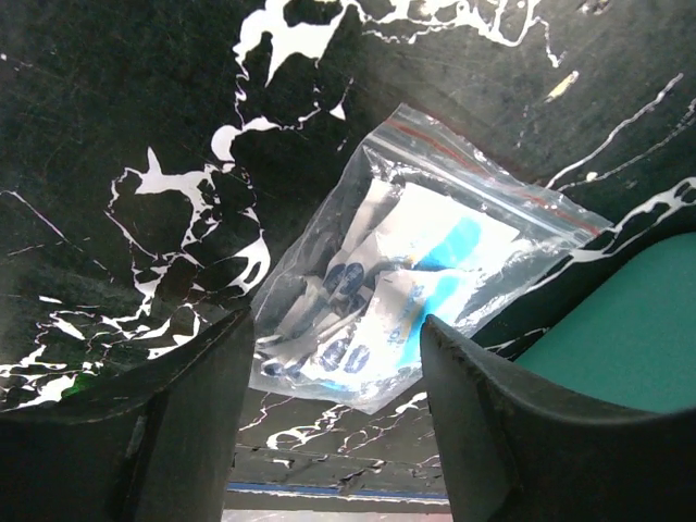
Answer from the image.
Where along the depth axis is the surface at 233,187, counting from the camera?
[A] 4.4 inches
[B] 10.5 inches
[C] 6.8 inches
A
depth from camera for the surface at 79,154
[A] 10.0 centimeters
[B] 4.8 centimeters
A
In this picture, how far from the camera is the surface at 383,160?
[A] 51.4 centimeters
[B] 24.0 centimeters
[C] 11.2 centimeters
C
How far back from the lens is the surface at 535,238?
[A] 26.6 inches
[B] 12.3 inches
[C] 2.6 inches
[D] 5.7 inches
D
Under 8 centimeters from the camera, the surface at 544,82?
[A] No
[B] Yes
A
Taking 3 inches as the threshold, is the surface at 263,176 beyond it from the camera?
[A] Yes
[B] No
A
